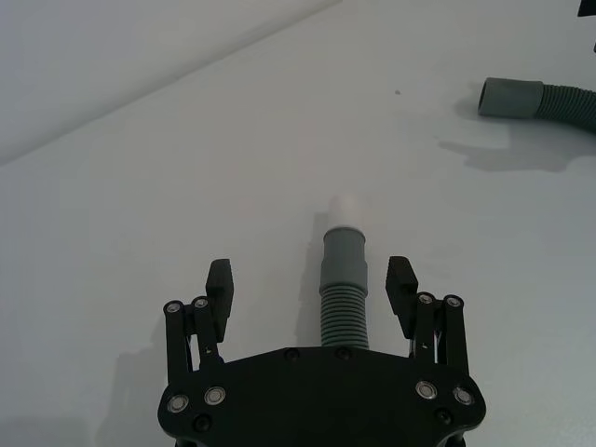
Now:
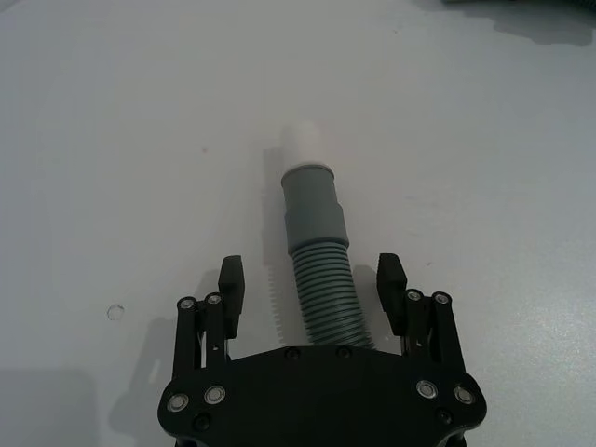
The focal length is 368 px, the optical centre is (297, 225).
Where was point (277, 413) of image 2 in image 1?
on the gripper
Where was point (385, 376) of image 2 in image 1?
on the gripper
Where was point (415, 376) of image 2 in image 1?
on the gripper
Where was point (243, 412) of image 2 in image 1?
on the gripper
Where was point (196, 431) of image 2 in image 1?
on the gripper
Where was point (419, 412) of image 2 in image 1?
on the gripper
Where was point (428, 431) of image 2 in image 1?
on the gripper
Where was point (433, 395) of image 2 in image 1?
on the gripper
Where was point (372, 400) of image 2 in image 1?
on the gripper
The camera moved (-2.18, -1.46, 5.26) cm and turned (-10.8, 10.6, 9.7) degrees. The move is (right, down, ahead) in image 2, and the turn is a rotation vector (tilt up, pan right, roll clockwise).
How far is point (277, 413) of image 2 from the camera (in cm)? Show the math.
Match in image 1: it moves with the camera, so can't triangulate
Estimated depth ≈ 10.0 cm
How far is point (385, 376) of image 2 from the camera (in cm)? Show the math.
Match in image 1: it moves with the camera, so can't triangulate
Estimated depth ≈ 10.8 cm
